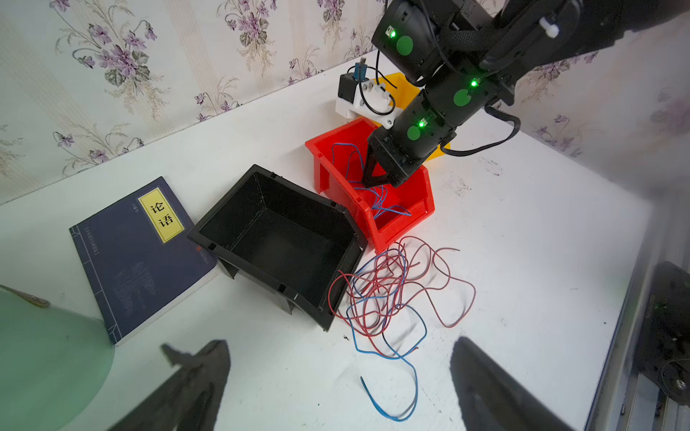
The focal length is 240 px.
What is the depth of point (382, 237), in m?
0.327
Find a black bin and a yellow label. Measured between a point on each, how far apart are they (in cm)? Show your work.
Black bin: at (281, 232), depth ≈ 35.9 cm
Yellow label: at (161, 214), depth ≈ 35.2 cm
Offset across the image ≈ 17.4 cm
Depth offset = 35.9 − 35.2 = 0.7 cm
Distance = √(offset across the image² + depth offset²) = √(17.4² + 0.7²) = 17.4 cm
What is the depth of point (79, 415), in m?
0.238
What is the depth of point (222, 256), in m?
0.256
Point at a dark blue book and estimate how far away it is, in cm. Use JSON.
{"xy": [145, 267], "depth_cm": 31.1}
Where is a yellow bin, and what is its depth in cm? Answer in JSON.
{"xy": [406, 92], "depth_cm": 47.8}
